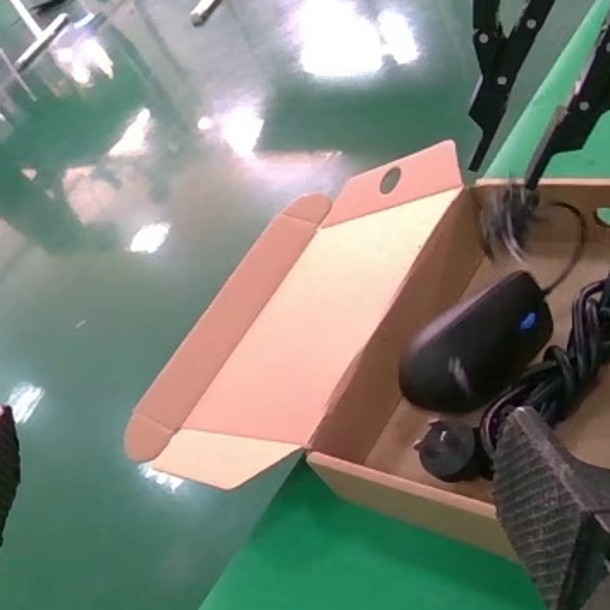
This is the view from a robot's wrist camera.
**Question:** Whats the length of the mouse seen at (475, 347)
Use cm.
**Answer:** I'd put the mouse seen at (475, 347) at 10.5 cm.

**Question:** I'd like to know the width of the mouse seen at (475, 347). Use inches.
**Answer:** 2.3 in or so.

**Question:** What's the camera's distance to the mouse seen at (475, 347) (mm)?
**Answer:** It's 464 mm away.

